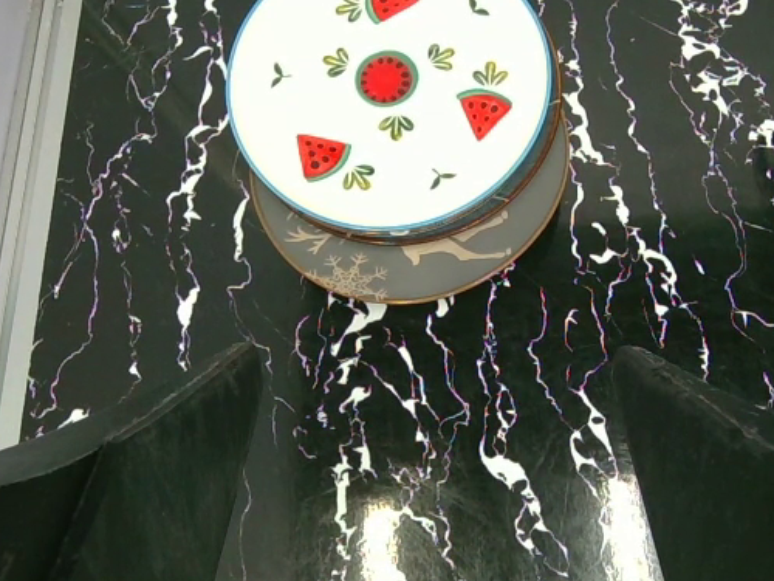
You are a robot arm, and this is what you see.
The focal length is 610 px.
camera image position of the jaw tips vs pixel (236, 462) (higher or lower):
higher
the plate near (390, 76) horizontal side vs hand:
left
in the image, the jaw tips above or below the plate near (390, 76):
below
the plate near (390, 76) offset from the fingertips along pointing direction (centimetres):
27.6
